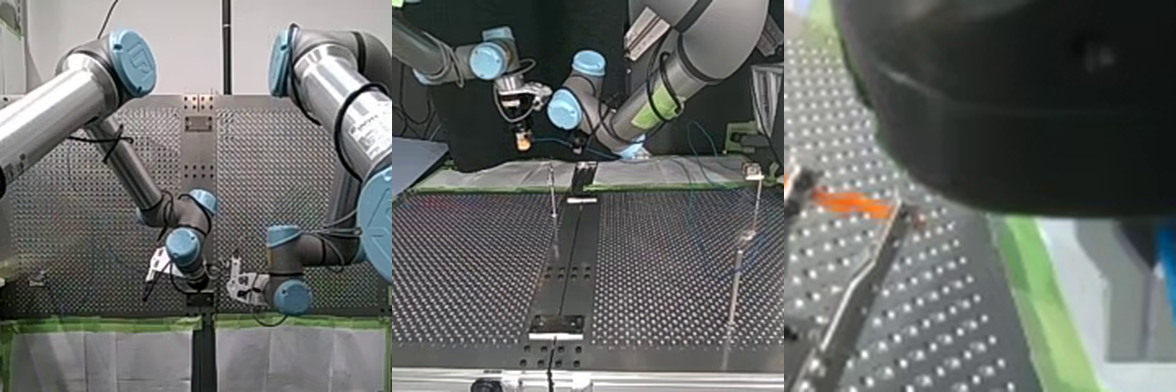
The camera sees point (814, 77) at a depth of 747 mm.
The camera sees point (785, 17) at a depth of 832 mm.
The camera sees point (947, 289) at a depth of 551 mm.
